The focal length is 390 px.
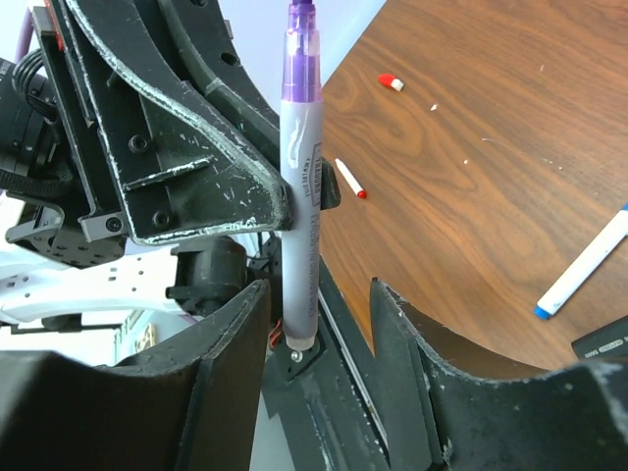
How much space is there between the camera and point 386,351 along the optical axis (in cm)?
10.5

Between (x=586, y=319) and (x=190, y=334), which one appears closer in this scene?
(x=190, y=334)

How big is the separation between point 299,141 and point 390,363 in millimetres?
61

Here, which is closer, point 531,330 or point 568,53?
point 531,330

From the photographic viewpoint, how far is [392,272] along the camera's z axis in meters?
0.401

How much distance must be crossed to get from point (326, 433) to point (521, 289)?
0.784 ft

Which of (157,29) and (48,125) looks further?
(48,125)

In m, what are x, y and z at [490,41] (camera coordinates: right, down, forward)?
(0.175, -0.208, 0.397)

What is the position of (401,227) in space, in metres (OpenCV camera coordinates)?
(0.085, -0.015, 0.410)

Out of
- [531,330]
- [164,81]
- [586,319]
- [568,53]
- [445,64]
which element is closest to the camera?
[164,81]

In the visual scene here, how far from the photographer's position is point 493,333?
310 mm

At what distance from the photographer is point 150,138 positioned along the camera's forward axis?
0.146 m

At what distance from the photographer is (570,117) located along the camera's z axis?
0.316 m

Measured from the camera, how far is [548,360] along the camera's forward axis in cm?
27.7

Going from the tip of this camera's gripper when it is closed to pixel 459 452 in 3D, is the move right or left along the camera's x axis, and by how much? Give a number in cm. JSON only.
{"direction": "right", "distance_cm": 2.3}

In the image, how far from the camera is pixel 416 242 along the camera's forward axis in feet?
1.279

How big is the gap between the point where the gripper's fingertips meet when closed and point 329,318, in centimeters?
30.7

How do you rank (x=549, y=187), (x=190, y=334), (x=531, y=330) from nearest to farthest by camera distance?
1. (x=190, y=334)
2. (x=531, y=330)
3. (x=549, y=187)

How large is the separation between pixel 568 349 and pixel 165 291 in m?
0.355

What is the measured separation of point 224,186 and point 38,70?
152 mm

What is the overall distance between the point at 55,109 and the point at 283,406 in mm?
374

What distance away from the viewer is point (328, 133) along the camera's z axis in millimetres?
556

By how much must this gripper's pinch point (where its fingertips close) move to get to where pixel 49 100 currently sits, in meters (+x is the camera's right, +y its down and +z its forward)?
(-0.138, -0.090, 0.046)

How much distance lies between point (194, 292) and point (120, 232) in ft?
0.806

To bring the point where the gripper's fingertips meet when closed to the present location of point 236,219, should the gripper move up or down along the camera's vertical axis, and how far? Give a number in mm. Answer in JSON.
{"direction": "up", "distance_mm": 25}

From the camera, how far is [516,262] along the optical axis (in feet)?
1.028

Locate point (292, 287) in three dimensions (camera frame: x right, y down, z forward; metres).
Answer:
(-0.009, 0.014, 0.116)
